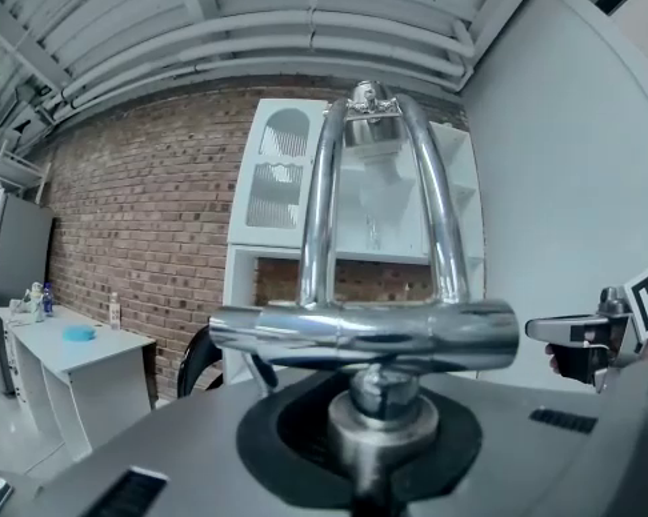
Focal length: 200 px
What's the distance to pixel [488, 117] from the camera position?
87.3 cm
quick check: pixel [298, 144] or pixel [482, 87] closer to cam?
Pixel [298, 144]
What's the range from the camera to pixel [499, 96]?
74.4 cm
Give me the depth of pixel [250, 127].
105.4 cm
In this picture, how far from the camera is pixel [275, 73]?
110.6 cm
